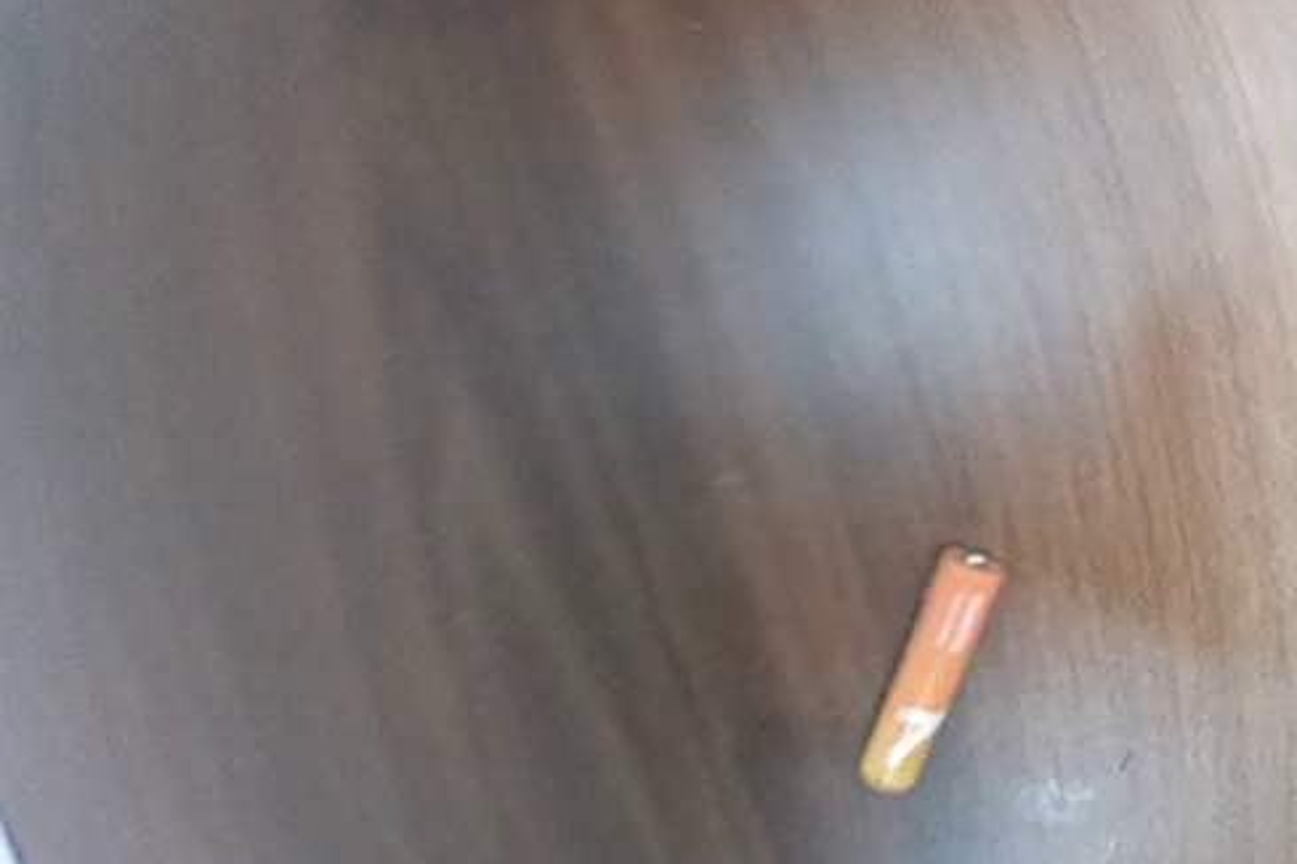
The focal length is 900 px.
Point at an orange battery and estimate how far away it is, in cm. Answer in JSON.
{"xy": [966, 580], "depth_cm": 13.7}
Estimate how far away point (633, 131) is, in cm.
15.1
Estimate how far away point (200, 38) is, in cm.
19.4
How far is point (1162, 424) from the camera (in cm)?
12.6
